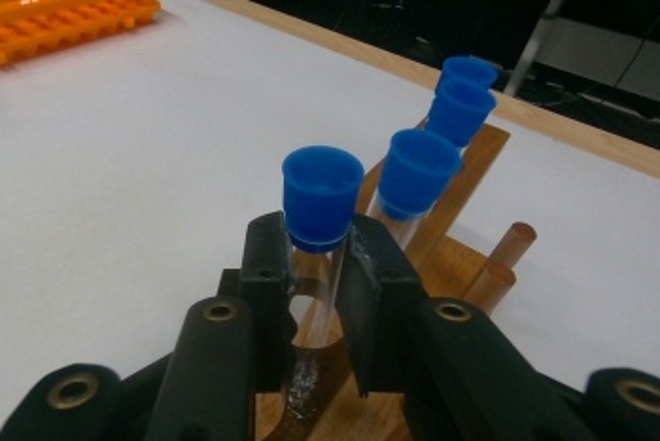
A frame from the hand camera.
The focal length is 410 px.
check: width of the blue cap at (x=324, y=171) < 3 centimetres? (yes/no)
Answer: yes
